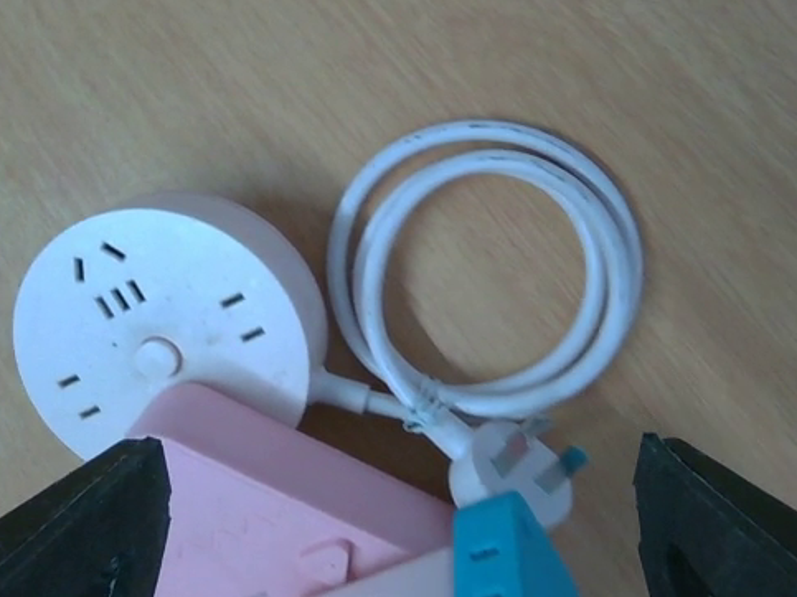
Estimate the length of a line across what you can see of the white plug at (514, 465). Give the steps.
Actual size ≈ 3.3 cm
Endpoints: (462, 453), (568, 479)
Apparent size = √((568 - 462)² + (479 - 453)²) = 109 px
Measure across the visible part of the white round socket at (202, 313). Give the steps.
Actual size ≈ 10.2 cm
Endpoints: (13, 344), (320, 294)
Apparent size = √((320 - 13)² + (344 - 294)²) = 311 px
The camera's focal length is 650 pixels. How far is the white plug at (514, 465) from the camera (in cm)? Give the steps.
Depth = focal length · actual size / apparent size = 650 · 3.3 / 109 = 19.7 cm
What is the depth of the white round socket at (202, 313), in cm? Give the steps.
Depth = focal length · actual size / apparent size = 650 · 10.2 / 311 = 21.3 cm
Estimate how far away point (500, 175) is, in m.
0.228
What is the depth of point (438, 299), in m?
0.232
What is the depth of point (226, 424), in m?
0.195
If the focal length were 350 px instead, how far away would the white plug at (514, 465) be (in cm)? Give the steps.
Depth = focal length · actual size / apparent size = 350 · 3.3 / 109 = 10.6 cm
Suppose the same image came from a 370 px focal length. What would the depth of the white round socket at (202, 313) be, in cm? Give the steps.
Depth = focal length · actual size / apparent size = 370 · 10.2 / 311 = 12.1 cm
